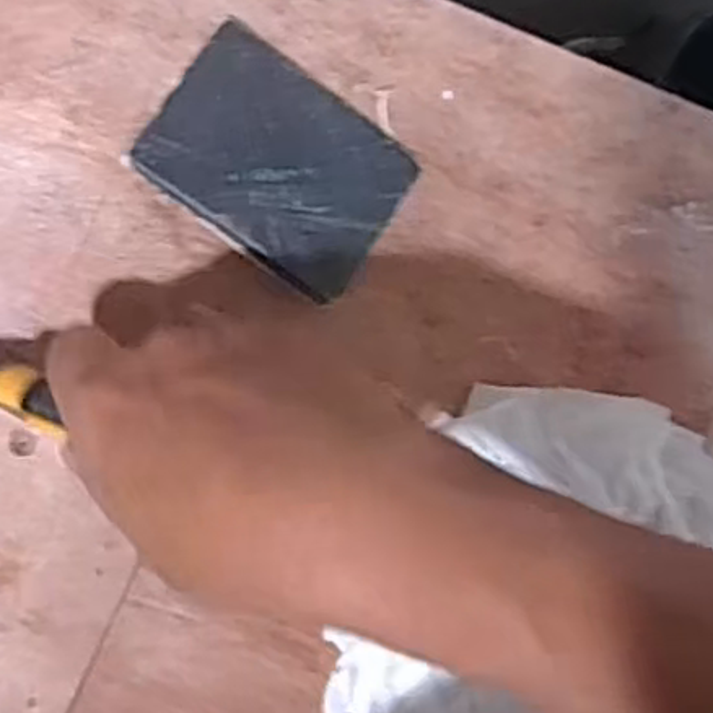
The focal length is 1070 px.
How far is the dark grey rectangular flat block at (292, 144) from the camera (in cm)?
40.8
